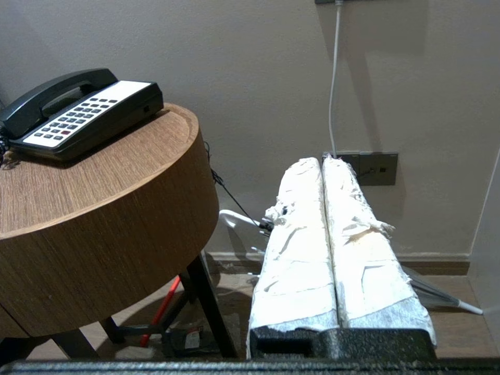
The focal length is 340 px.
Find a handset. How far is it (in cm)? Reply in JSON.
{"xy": [20, 116], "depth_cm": 49.0}
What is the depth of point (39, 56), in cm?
71.7
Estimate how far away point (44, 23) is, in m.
0.67
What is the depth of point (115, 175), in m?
0.44
